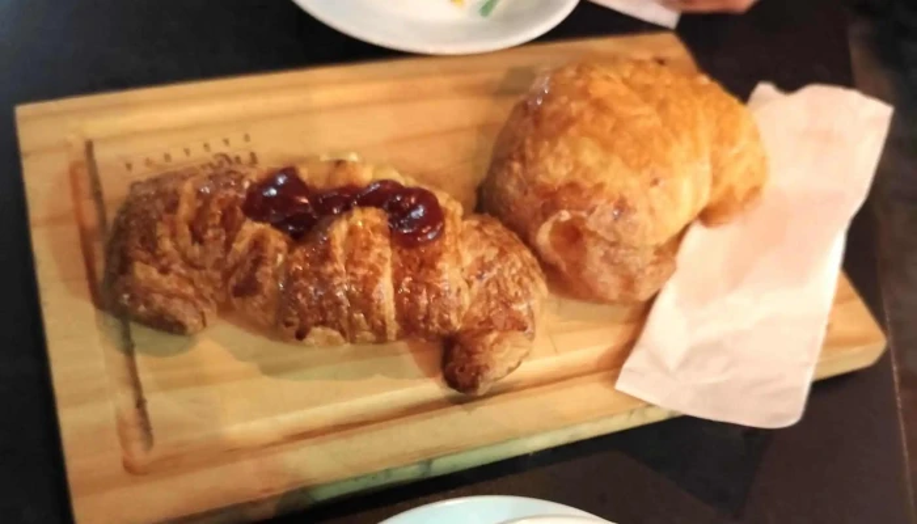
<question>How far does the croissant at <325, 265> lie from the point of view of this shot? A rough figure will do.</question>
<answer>About 18 inches.</answer>
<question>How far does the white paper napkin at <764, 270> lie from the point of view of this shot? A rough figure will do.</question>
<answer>About 21 inches.</answer>
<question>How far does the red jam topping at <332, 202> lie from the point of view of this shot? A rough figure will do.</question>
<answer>About 19 inches.</answer>
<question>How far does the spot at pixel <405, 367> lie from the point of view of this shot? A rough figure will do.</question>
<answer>About 19 inches.</answer>
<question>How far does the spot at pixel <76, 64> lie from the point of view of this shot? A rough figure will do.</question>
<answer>About 22 inches.</answer>
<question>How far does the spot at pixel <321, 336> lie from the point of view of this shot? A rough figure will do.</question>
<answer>About 19 inches.</answer>
